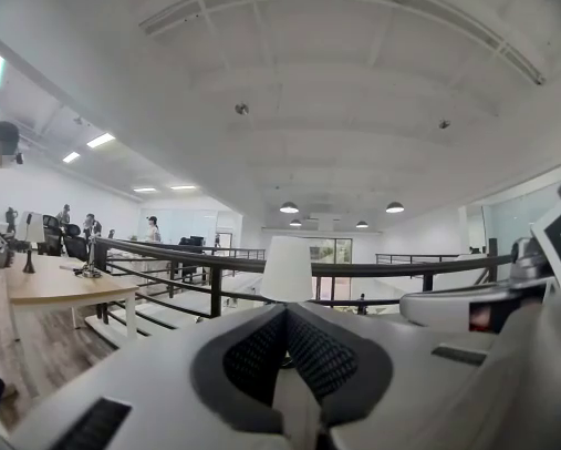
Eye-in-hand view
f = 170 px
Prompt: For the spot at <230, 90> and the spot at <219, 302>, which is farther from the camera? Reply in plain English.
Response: Looks like the spot at <230, 90>.

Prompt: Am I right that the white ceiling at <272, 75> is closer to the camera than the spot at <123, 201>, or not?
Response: yes

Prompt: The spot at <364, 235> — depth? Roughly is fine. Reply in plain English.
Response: Depth: 627 centimetres.

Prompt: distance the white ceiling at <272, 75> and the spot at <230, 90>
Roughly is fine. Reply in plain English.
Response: It's about 68 centimetres.

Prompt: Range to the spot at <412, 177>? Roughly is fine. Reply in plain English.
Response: 393 centimetres, roughly.

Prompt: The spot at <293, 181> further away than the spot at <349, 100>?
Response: yes

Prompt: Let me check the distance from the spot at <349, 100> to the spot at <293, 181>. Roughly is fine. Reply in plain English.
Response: They're about 290 centimetres apart.

